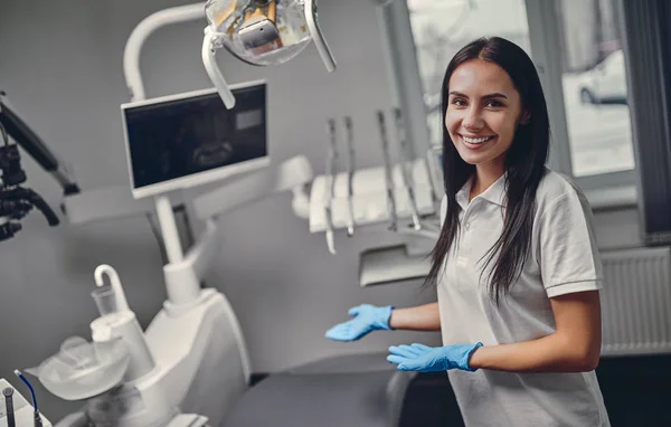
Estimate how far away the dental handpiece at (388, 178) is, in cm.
180.7
